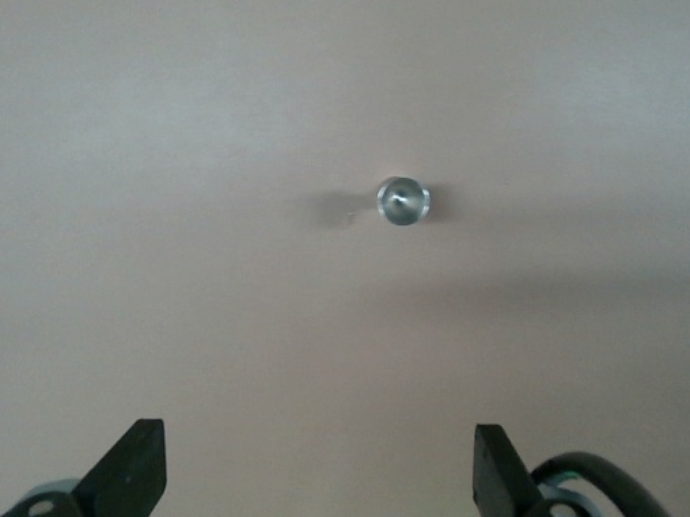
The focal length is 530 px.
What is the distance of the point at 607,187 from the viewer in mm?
622

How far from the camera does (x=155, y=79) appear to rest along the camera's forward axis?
1.989 feet

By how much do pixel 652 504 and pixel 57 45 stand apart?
0.697 meters

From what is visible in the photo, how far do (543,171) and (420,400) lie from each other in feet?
1.062

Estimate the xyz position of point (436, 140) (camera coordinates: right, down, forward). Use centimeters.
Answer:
(10.7, -13.9, 61.4)

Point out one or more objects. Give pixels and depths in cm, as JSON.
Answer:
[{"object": "metal jigger", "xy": [402, 201], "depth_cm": 62.4}]

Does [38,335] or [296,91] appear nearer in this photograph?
[296,91]

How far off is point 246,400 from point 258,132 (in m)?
0.338

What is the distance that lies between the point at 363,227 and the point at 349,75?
177 mm

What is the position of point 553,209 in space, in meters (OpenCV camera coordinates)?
(0.251, -0.059, 0.628)

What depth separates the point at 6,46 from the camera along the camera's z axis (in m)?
0.602

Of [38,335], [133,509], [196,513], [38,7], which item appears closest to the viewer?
[133,509]

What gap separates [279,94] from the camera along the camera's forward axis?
1.993 ft

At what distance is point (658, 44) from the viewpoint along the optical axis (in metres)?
0.590

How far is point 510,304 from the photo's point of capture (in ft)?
2.135

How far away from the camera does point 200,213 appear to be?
63.5cm

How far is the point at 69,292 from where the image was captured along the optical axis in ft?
2.152

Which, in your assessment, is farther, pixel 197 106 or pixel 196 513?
pixel 196 513
